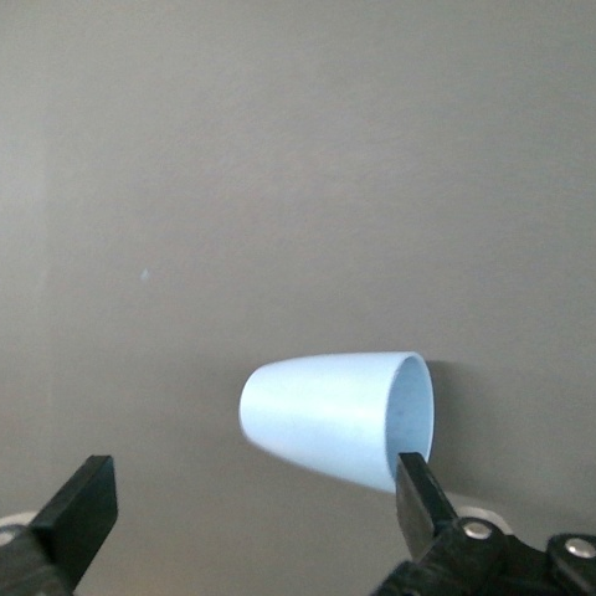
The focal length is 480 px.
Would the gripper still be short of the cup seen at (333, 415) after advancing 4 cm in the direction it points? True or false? true
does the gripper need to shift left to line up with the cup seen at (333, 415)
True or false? false
